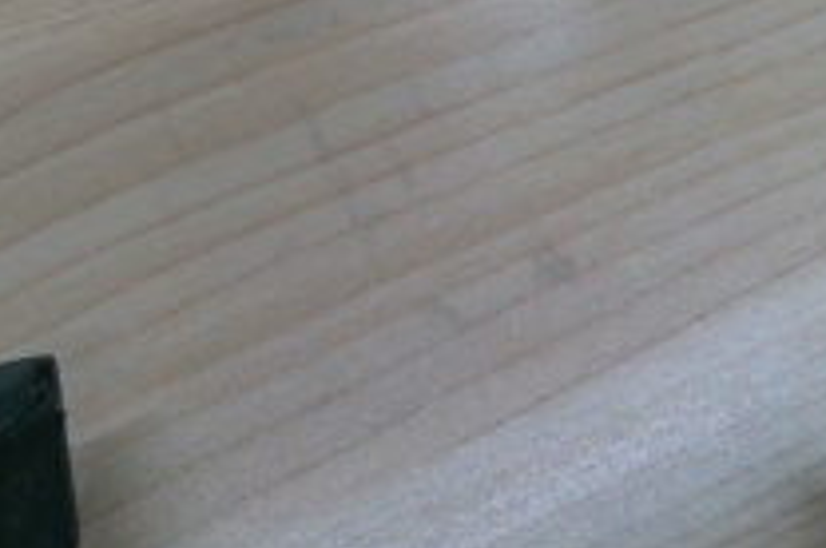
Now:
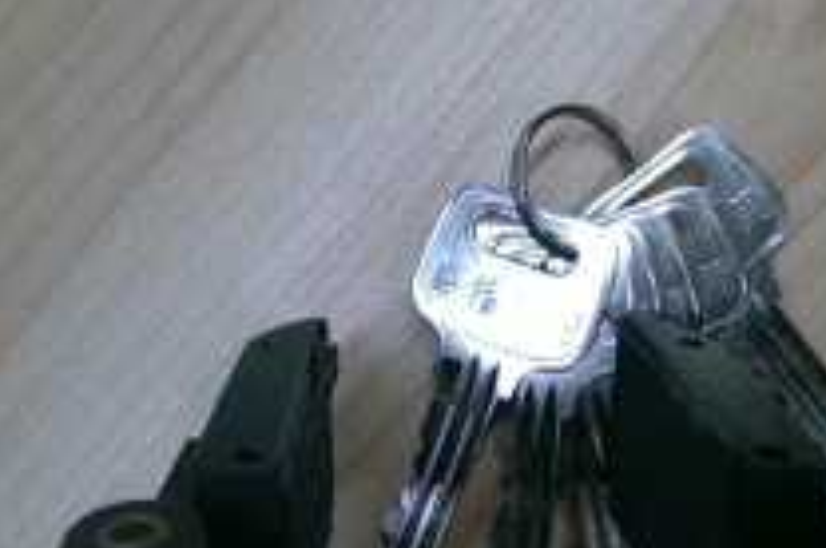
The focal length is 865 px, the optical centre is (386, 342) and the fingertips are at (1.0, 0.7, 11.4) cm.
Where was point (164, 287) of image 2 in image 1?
out of view
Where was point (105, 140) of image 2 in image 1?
[824, 196]
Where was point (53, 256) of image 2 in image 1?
[745, 272]
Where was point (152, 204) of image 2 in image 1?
out of view
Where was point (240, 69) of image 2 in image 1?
out of view
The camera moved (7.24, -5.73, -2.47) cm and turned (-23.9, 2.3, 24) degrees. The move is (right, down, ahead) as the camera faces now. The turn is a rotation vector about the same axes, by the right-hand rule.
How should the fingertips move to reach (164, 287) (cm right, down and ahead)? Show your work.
Match in image 1: out of view, so can't triangulate
Estimated depth ≈ 12.0 cm
Right of the camera = (x − centre x) × depth / focal length = (164 − 386) × 12.0 / 865 = -3.1 cm
Down from the camera = (y − centre y) × depth / focal length = (287 − 342) × 12.0 / 865 = -0.8 cm
Offset = (right, down, depth) − fingertips = (-3.1, -0.8, 12.0) − (1.0, 0.7, 11.4) = (-4.1, -1.5, 0.6) cm
Between the fingers? maybe
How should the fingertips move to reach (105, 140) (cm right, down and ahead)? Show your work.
Match in image 1: (824, 196)
Lens distortion: small
With the camera's turn undone = (824, 196) rotated by (23.9, -2.3, -24) degrees = (675, -424)
Shift in x = 675 − 105 = 570 px
Pixels from centre = 675 − 386 = 289 px
Depth = (focal length × move right − pixels from centre × move ahead) / shift = (865 × 7.24 − 289 × (-2.47)) / 570 = (6262.6 − (-713.83)) / 570 = 6976.43 / 570 = 12.2 cm
Right of the camera = (x − centre x) × depth / focal length = (105 − 386) × 12.2 / 865 = -4.0 cm
Down from the camera = (y − centre y) × depth / focal length = (140 − 342) × 12.2 / 865 = -2.8 cm
Offset = (right, down, depth) − fingertips = (-4.0, -2.8, 12.2) − (1.0, 0.7, 11.4) = (-5.0, -3.5, 0.8) cm
Between the fingers? no
